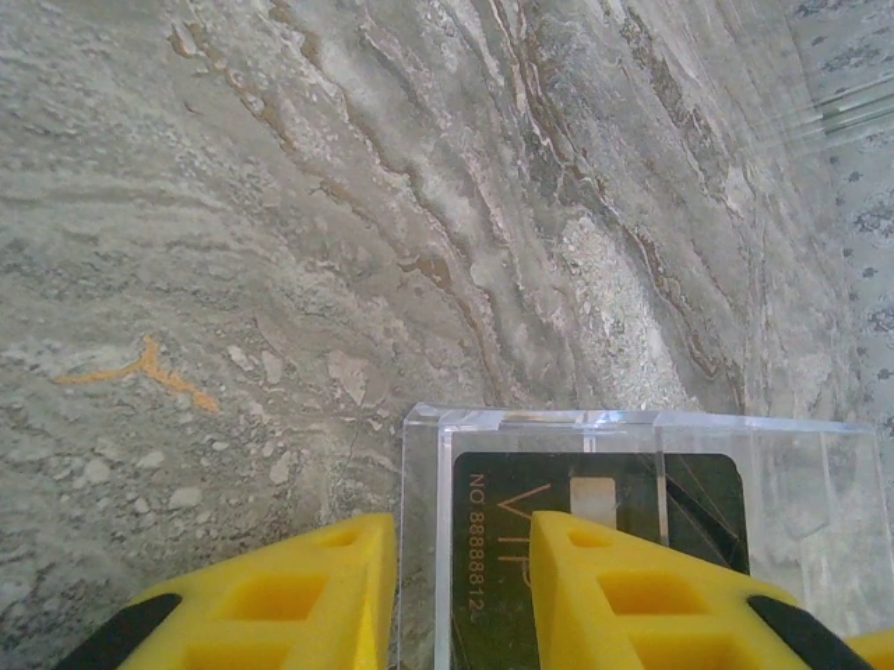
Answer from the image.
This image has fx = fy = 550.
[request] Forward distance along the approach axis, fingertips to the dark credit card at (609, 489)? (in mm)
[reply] 12 millimeters.
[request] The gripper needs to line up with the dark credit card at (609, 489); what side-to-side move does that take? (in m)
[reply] Right 0.028 meters.
